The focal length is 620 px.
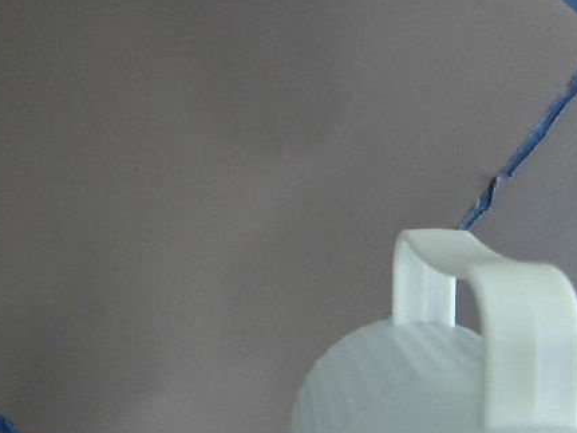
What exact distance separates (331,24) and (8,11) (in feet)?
0.57

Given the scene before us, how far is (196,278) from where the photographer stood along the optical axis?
0.36 metres

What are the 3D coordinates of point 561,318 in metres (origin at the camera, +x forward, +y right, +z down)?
(0.136, 0.058, 0.022)

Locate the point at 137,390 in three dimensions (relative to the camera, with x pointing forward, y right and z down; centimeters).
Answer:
(37.1, -9.0, 10.4)

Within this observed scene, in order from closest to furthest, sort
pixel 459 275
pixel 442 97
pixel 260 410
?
pixel 459 275
pixel 442 97
pixel 260 410

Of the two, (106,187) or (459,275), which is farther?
(106,187)

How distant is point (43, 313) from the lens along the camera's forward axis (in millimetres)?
355

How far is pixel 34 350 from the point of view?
0.36 meters

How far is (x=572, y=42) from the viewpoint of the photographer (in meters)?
0.36

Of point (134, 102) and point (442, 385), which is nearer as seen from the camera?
point (442, 385)

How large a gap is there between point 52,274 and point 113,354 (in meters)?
0.06

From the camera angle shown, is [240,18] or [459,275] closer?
[459,275]

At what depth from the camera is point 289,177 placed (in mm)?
358

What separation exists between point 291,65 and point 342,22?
0.121 feet

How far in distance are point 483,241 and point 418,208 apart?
46 millimetres

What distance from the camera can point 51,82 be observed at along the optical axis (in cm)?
33.2

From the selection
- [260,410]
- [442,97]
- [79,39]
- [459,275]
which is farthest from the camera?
[260,410]

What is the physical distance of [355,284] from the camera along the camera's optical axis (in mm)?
376

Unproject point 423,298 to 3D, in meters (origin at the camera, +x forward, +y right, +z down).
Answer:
(0.199, 0.042, 0.026)

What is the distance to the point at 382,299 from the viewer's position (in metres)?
0.38

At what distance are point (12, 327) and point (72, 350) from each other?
37mm

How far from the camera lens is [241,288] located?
367 millimetres

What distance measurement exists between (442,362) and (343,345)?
3.5 centimetres
